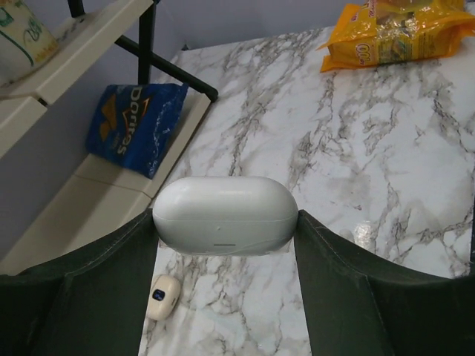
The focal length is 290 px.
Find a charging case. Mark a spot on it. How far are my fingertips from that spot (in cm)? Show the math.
Where the fingertips would meet: pixel (227, 218), depth ≈ 14.9 cm
Charging case: pixel (205, 215), depth ≈ 12.4 cm
Forward = object depth - fingertip depth = 12.4 - 14.9 = -2.5 cm
Right of the fingertips ≈ -0.8 cm
Down from the fingertips ≈ -0.4 cm
Straight-line distance = √(forward² + right² + down²) = √((-2.5)² + (-0.8)² + (-0.4)²) = 2.7 cm
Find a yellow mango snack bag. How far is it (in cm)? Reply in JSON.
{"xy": [376, 33], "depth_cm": 43.0}
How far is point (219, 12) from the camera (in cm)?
73.7
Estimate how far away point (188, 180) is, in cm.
13.3
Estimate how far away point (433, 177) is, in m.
0.329
